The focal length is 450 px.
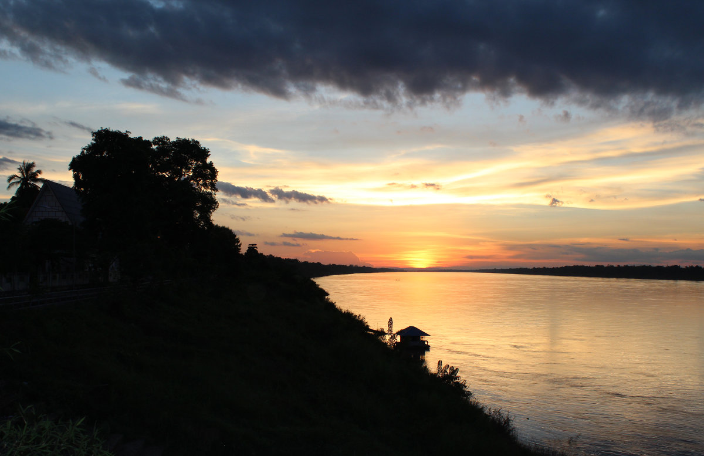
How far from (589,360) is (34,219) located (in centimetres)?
5302

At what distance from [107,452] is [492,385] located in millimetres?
32285

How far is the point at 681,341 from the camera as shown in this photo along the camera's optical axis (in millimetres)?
52938

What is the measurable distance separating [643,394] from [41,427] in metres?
37.8

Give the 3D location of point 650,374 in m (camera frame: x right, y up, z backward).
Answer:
(25.19, -12.36, -38.19)

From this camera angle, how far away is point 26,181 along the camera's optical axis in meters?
63.1

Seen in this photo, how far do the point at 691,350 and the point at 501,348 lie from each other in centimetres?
2041

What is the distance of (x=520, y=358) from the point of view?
43.6 meters

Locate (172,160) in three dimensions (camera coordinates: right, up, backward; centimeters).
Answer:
(-1779, 668, -4484)

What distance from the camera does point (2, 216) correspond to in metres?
5.48

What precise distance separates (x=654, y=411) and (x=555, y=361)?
13916 millimetres

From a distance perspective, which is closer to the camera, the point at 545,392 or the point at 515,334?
the point at 545,392

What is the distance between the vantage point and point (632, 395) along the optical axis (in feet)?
107

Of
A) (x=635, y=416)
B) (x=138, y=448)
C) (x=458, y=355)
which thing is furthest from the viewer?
(x=458, y=355)

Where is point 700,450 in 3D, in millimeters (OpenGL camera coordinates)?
(17954, -11446, -23328)

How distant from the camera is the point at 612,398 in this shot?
31.7 m

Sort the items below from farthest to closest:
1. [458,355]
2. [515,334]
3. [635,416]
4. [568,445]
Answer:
[515,334] → [458,355] → [635,416] → [568,445]

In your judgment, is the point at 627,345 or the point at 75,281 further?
the point at 627,345

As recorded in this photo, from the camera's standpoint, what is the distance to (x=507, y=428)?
2212 centimetres

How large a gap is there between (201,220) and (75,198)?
1230 centimetres

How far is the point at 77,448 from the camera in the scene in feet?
19.5

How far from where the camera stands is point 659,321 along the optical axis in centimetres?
6975

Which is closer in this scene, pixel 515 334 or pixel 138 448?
pixel 138 448
